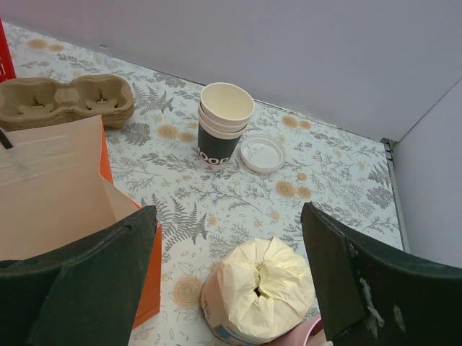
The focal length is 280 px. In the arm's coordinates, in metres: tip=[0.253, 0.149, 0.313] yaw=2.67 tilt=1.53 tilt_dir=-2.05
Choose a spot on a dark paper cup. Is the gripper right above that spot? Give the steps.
Dark paper cup: at (217, 145)
Where the gripper would land: (185, 322)
Error right in the picture ≈ 0.023 m
Error up in the picture ≈ 0.264 m
Picture right, in the arm's axes = (cos(yaw), sin(yaw)) = (cos(2.67), sin(2.67)) = (-0.891, 0.454)
Picture up, in the arm's axes = (-sin(yaw), cos(yaw)) = (-0.454, -0.891)
Move = error right × picture right + error up × picture up = 0.023 × (-0.891, 0.454) + 0.264 × (-0.454, -0.891) = (-0.140, -0.225) m
Target = tip + move = (0.253, 0.149) + (-0.140, -0.225) = (0.113, -0.076) m
Length of the move = √((-0.140)² + (-0.225)²) = 0.265 m
Lined up (within 0.02 m)? 0.265 ≥ 0.02, so no
